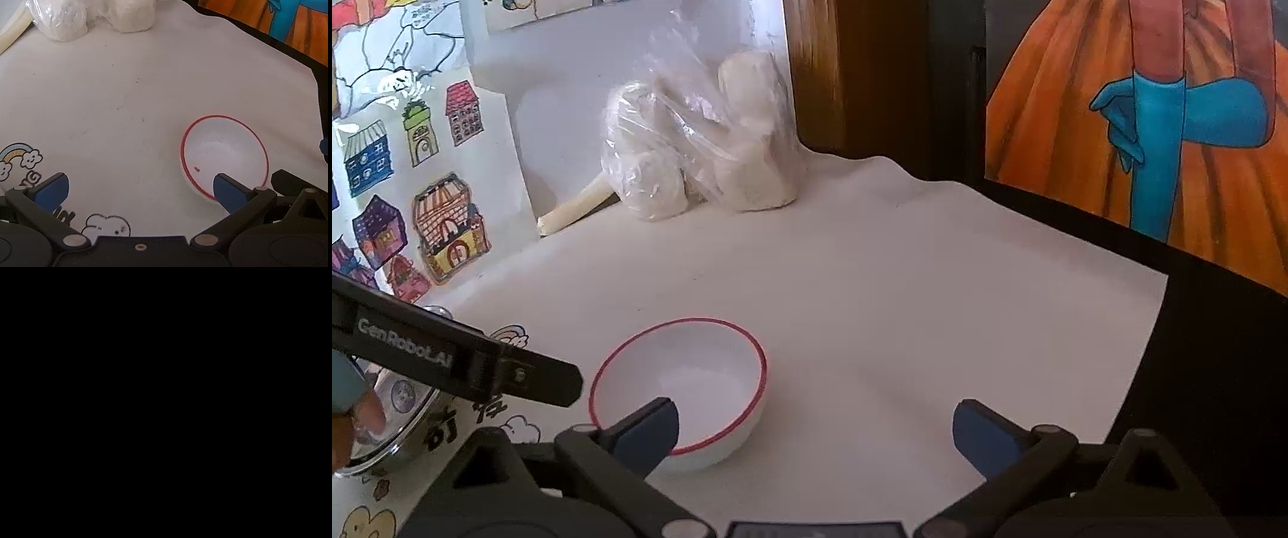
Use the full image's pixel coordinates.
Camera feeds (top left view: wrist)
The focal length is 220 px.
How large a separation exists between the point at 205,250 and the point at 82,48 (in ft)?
1.020

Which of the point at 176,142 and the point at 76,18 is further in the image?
the point at 76,18

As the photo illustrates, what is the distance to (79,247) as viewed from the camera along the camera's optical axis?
53mm

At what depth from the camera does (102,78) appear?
0.269 meters

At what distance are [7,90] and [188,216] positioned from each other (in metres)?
0.254

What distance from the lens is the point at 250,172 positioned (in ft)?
0.699

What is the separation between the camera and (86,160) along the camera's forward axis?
207mm

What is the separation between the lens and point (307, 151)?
0.267m

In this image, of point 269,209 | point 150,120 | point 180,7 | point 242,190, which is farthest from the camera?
point 180,7

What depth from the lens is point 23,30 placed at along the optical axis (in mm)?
266

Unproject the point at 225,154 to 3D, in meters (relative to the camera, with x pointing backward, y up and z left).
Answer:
(-0.237, -0.023, -0.066)

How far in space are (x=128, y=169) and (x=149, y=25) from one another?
24.2cm

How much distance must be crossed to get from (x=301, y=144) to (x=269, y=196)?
0.236 metres

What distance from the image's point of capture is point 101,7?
0.286 metres

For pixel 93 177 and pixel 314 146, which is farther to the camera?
pixel 314 146

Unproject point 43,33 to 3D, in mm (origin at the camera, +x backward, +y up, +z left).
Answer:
(-286, 153, 184)

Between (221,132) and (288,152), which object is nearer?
(221,132)

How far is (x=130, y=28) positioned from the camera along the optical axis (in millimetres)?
323

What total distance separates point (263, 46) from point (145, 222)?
1.300 feet

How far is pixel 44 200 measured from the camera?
99 mm

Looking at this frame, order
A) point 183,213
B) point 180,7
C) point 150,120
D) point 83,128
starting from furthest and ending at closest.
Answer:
point 180,7, point 150,120, point 83,128, point 183,213

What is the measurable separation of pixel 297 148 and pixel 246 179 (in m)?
0.113

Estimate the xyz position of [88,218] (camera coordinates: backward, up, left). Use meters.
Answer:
(-0.179, -0.074, 0.064)
